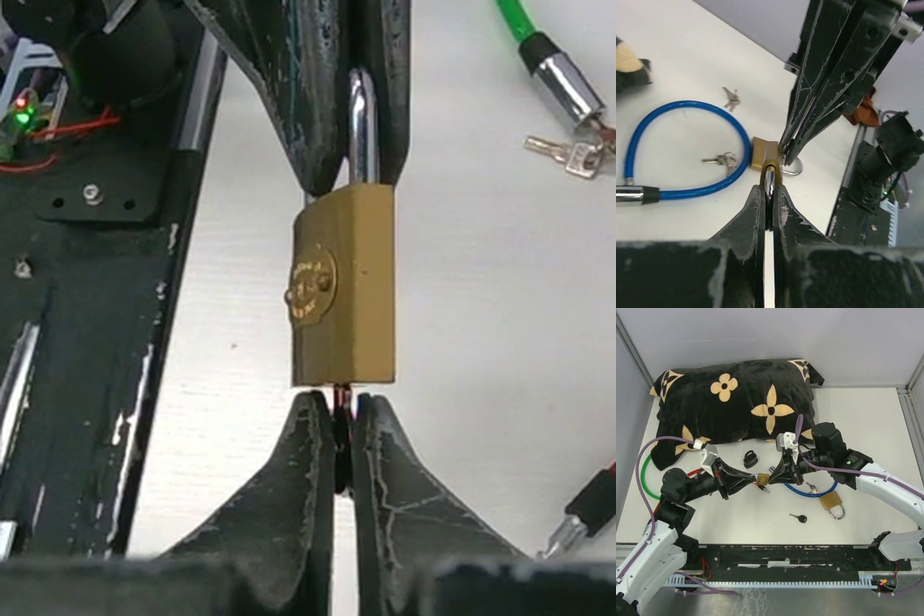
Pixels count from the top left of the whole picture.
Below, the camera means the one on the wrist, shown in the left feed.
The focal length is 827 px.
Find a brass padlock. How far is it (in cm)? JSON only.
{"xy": [340, 283], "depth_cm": 12.9}
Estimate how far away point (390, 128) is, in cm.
13.8
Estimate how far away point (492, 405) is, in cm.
37.8
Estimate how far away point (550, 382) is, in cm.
38.0
